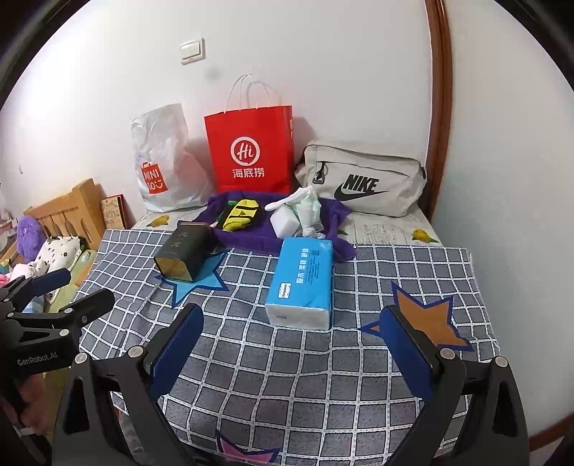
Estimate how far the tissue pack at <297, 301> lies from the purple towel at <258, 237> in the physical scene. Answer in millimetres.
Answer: 193 mm
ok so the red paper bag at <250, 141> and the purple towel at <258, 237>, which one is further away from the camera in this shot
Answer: the red paper bag
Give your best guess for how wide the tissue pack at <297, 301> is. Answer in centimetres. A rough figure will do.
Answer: 9 cm
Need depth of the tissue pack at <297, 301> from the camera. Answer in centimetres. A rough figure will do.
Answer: 29 cm
